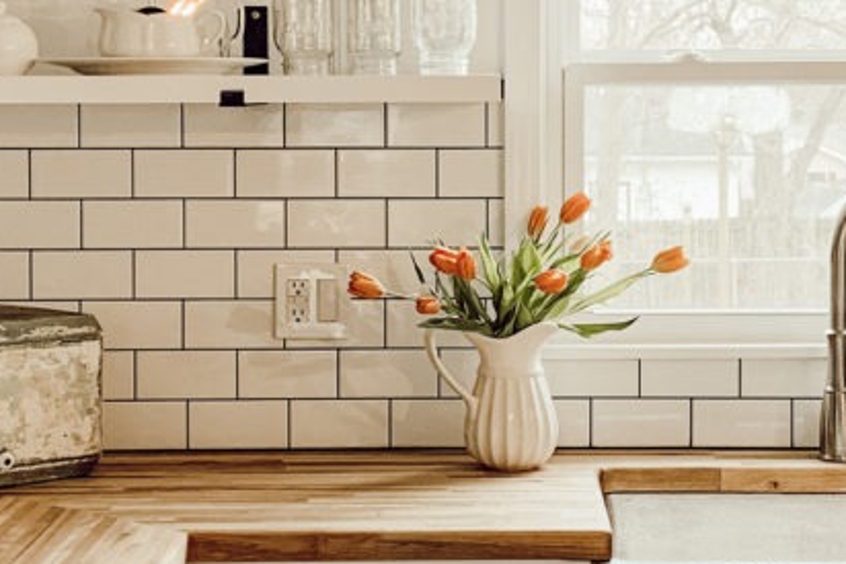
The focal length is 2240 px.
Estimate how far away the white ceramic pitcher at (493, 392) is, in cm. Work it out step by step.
Opposite edges: (527, 328), (526, 473)
Actual span ≈ 20.4 cm
Apparent span = √((527 - 526)² + (473 - 328)²) = 145 px
Distance from the camera = focal length × actual span / apparent span = 2240 × 20.4 / 145 = 315.1 cm
